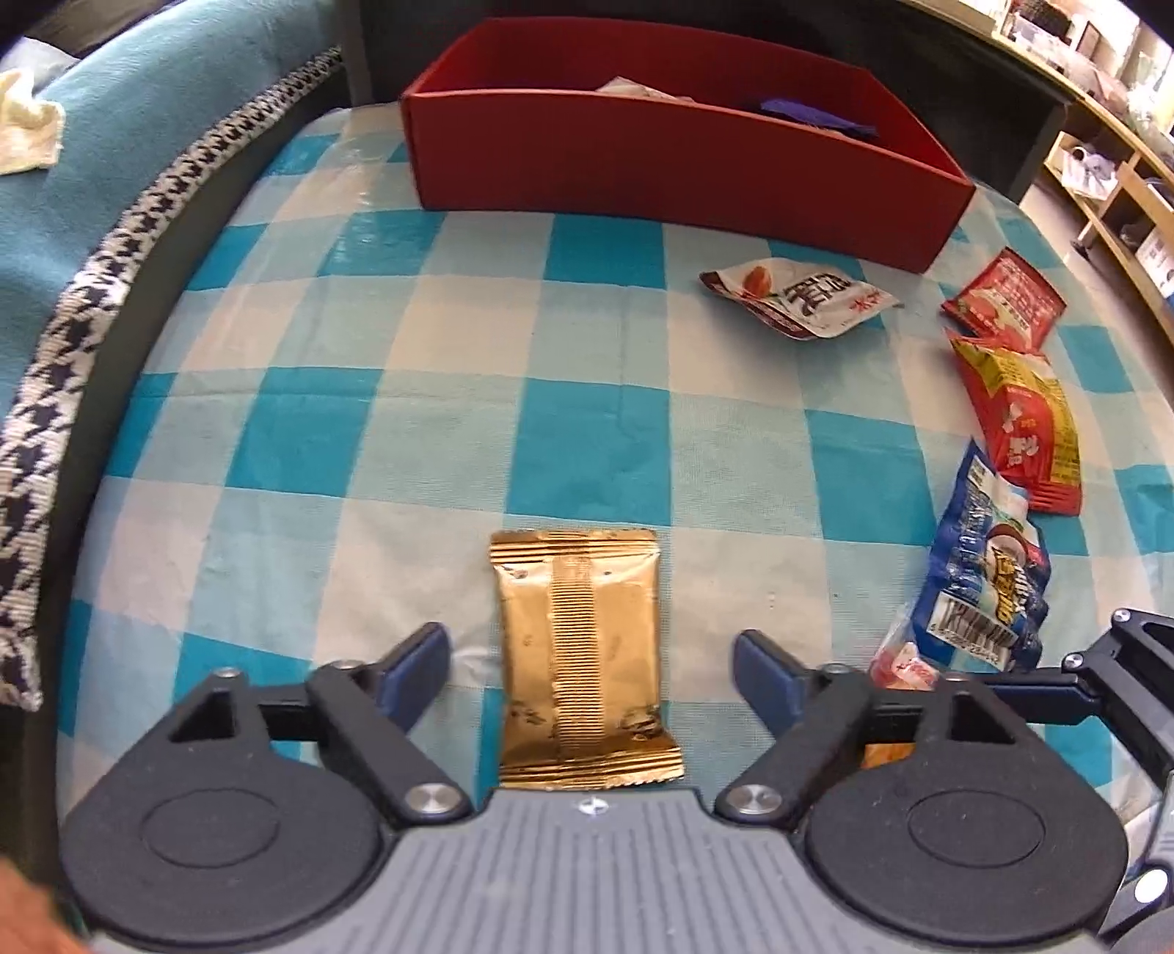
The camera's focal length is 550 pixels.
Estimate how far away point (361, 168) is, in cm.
26.4
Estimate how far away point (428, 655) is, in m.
0.122
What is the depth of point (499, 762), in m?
0.132
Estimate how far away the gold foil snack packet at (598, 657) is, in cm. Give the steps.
Actual span: about 4.4 cm
Edge pixels: (502, 662), (659, 655)
Span in the image = sqrt((659 - 502)^2 + (662 - 655)^2) = 157 px
Distance = focal length * actual span / span in the image = 550 * 4.4 / 157 = 15.4 cm
